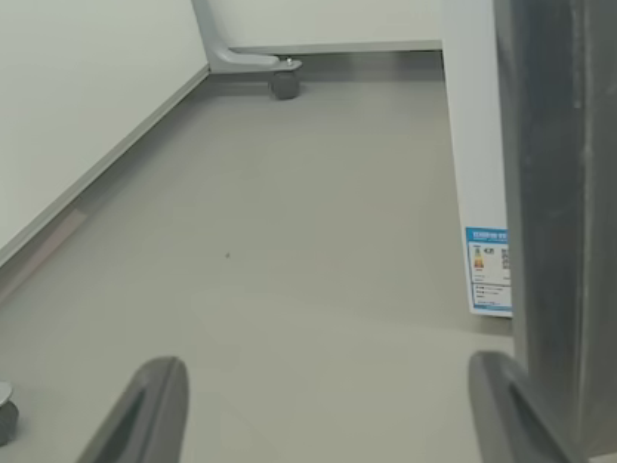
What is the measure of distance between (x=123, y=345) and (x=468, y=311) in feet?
1.243

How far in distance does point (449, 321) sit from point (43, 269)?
0.536 meters

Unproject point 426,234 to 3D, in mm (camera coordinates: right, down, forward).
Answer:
(148, 4, 891)

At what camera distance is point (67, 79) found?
1.100m

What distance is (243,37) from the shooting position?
1.375 metres

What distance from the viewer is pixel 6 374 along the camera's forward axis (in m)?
0.790

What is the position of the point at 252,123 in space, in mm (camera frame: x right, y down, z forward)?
(-90, -181, 1250)

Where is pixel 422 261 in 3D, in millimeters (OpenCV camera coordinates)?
(137, 35, 852)

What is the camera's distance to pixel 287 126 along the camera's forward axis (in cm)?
121.8

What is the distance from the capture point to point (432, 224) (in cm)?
91.2

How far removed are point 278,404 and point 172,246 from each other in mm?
338

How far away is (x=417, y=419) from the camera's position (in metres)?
0.658

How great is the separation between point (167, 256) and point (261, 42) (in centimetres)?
57.5

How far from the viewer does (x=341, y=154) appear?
110.3 centimetres

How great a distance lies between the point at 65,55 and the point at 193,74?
32.7 cm

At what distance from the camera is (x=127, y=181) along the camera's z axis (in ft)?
3.739

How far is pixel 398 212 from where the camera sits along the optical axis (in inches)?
37.41

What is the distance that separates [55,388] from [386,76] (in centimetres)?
83.4
